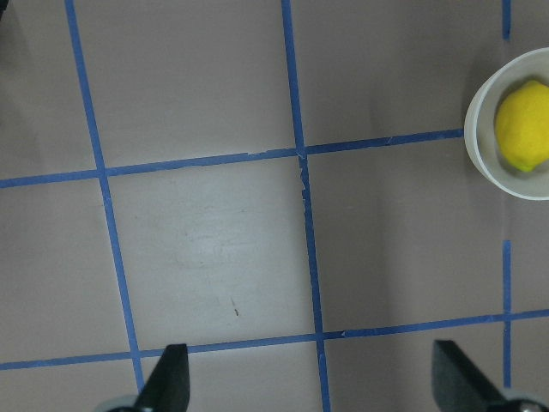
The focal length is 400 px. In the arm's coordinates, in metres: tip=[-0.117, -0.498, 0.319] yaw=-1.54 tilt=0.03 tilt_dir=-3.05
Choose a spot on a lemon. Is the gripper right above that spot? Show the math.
Lemon: at (523, 113)
Where the gripper would land: (288, 217)
Error right in the picture ≈ 0.254 m
Error up in the picture ≈ 0.113 m
Picture right, in the arm's axes = (cos(yaw), sin(yaw)) = (cos(-1.54), sin(-1.54)) = (0.031, -1.000)
Picture up, in the arm's axes = (-sin(yaw), cos(yaw)) = (1.000, 0.031)
Move = error right * picture right + error up * picture up = 0.254 * (0.031, -1.000) + 0.113 * (1.000, 0.031) = (0.121, -0.250) m
Goal = tip + move = (-0.117, -0.498) + (0.121, -0.250) = (0.004, -0.748) m
Distance to move = sqrt(0.121^2 + (-0.250)^2) = 0.278 m
Lined up (within 0.02 m)? 0.278 >= 0.02, so no
